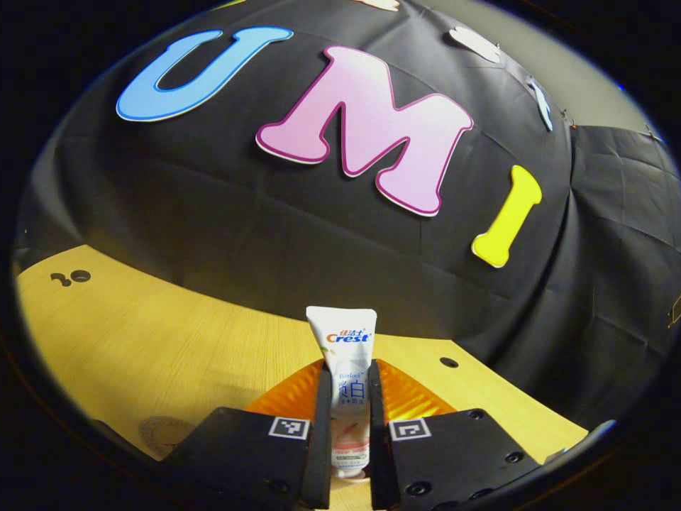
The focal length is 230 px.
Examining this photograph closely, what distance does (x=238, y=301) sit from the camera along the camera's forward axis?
16.47 inches

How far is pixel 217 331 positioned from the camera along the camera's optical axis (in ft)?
1.03

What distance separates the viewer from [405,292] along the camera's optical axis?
46.6 cm

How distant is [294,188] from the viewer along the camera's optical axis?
1.162ft

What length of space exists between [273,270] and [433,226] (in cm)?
32.5

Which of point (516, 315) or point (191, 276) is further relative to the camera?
point (516, 315)

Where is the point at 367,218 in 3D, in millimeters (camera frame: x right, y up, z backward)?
(47, 74, -397)

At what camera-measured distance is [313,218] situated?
380 millimetres

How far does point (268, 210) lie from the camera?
0.36 meters

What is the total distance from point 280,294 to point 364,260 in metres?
0.18

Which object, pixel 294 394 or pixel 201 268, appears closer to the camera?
pixel 294 394

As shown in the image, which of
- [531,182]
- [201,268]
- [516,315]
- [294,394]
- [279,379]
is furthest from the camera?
[516,315]

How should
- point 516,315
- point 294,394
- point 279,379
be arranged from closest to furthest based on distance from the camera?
1. point 294,394
2. point 279,379
3. point 516,315

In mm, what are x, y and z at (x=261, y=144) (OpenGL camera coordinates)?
(-129, 202, -310)

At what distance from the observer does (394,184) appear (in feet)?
1.25

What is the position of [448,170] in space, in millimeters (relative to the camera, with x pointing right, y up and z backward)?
(214, 196, -390)

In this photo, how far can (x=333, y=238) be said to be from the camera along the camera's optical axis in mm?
400

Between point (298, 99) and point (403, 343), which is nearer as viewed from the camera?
point (298, 99)

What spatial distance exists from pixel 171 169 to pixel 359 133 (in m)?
0.34

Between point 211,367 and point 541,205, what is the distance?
0.89 meters

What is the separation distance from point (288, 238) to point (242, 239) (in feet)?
0.27

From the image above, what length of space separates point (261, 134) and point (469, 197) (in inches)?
16.96

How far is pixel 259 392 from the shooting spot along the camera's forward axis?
8.79 inches
